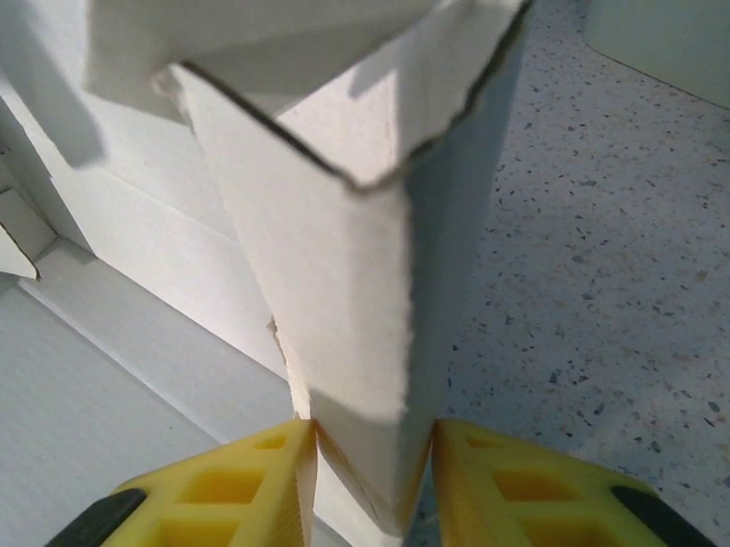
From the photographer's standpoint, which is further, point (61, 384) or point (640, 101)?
point (640, 101)

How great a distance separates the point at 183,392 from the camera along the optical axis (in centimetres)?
16.1

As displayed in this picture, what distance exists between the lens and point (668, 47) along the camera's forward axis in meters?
0.22

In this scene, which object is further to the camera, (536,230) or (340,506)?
(536,230)

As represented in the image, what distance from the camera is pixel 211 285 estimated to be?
141mm

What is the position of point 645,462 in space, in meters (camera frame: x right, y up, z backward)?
(0.083, -0.055, -0.132)

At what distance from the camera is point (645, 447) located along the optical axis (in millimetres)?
135

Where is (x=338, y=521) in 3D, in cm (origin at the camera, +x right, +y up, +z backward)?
(-0.8, -6.8, -12.3)

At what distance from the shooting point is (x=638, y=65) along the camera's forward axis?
238mm

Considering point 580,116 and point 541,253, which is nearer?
point 541,253

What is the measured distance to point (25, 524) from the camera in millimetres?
141

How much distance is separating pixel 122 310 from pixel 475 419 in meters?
0.15

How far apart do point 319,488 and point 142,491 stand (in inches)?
2.24

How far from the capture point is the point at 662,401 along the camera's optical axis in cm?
14.2

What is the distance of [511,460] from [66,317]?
0.19m

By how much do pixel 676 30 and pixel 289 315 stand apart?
0.825ft

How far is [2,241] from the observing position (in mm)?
175

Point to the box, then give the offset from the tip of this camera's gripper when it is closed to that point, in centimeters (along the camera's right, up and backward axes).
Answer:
(343, 286), offset (-0.4, 3.4, 4.1)
